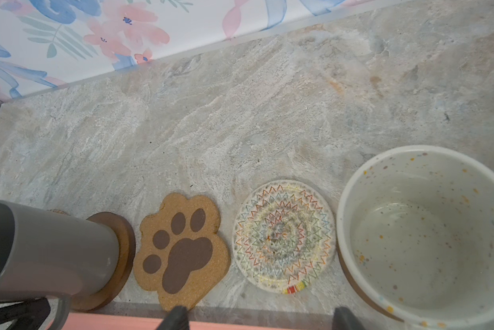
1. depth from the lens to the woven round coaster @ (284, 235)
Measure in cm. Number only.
26.5
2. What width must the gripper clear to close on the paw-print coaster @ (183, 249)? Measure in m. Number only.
0.113
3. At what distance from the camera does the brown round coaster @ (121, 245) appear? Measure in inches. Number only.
12.7
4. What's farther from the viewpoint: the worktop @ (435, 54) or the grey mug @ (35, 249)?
worktop
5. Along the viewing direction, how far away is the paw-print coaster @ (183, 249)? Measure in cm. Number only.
29.7
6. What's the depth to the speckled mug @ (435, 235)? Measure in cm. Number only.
21.3
